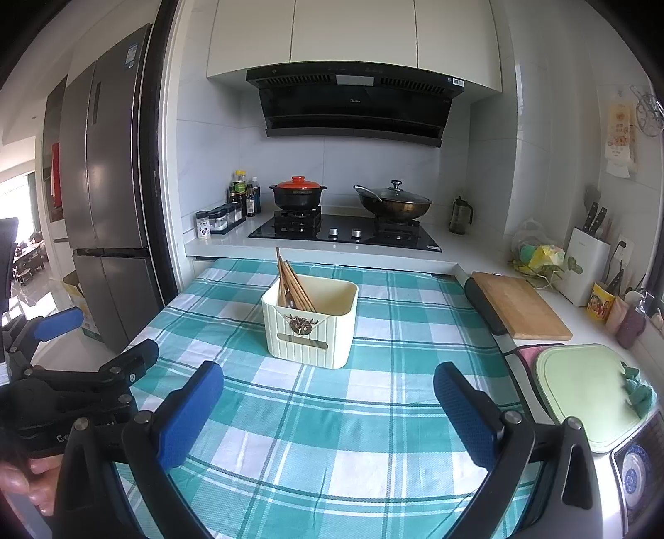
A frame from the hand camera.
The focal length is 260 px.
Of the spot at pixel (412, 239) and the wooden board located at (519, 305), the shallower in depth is the wooden board located at (519, 305).
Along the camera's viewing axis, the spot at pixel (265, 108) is 96.9 cm out.
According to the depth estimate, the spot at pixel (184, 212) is 85.4 cm from the camera.
